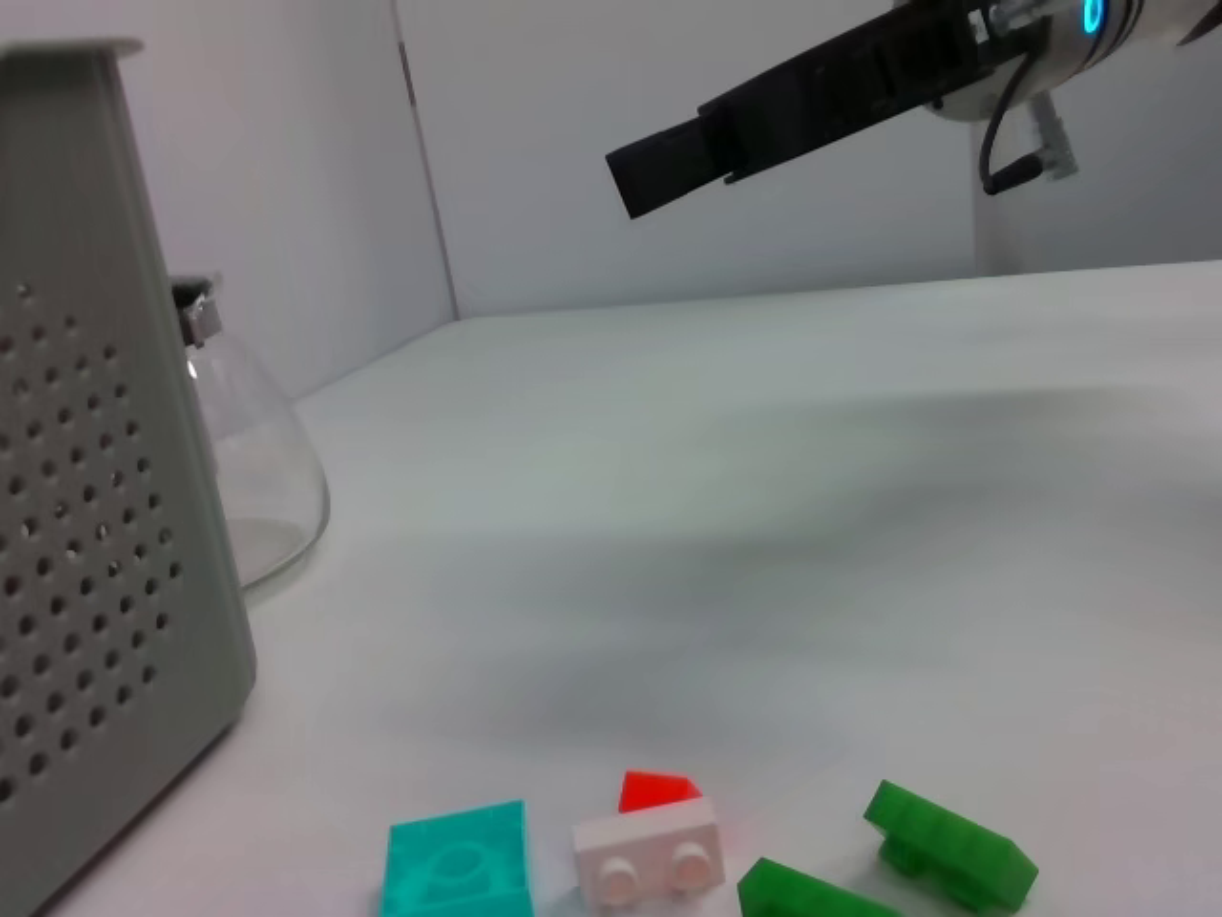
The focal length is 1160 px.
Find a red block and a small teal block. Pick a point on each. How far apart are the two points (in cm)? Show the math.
Red block: at (646, 791), depth ≈ 26.7 cm
Small teal block: at (461, 864), depth ≈ 26.0 cm
Gap across the image ≈ 4.4 cm
Depth gap = 26.7 - 26.0 = 0.7 cm
Total distance = √(gap across the image² + depth gap²) = √(4.4² + 0.7²) = 4.5 cm
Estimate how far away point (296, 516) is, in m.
0.485
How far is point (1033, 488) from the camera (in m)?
0.428
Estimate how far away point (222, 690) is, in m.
0.339
